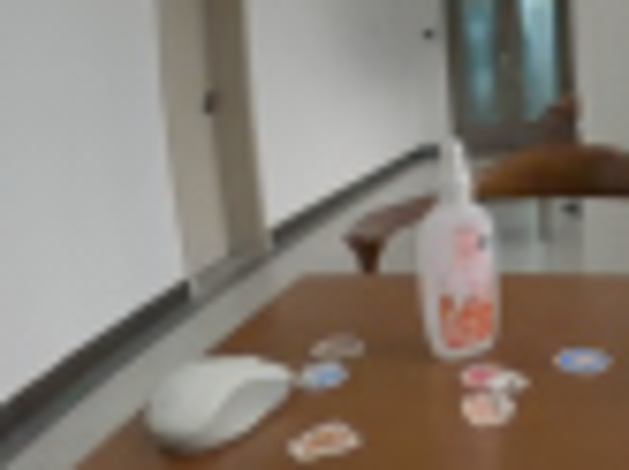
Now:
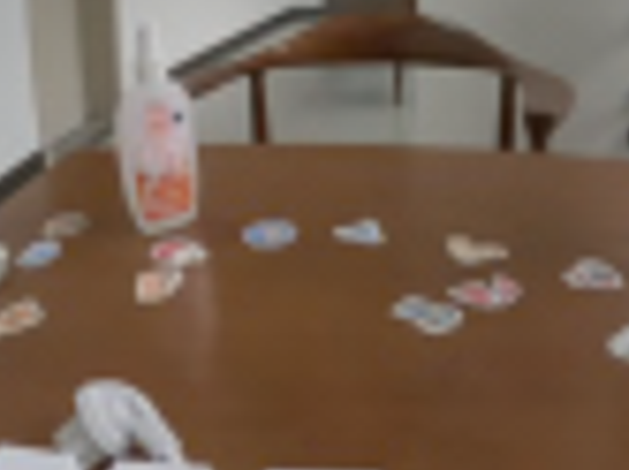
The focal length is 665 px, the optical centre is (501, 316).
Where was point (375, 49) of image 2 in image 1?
[574, 183]
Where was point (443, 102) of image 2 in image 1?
[617, 233]
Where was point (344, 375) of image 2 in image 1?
out of view
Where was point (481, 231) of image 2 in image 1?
out of view
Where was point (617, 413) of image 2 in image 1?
out of view
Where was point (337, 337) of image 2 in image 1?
out of view
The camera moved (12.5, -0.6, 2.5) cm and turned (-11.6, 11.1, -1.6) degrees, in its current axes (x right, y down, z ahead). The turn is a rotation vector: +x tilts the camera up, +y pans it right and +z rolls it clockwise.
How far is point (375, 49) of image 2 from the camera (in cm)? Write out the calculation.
Match in image 1: (574, 183)
Lens distortion: too large to triangulate
Depth by eye ≈ 101.7 cm
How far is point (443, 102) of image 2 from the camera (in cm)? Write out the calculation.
Match in image 1: (617, 233)
Lens distortion: too large to triangulate
Depth by eye ≈ 166.2 cm
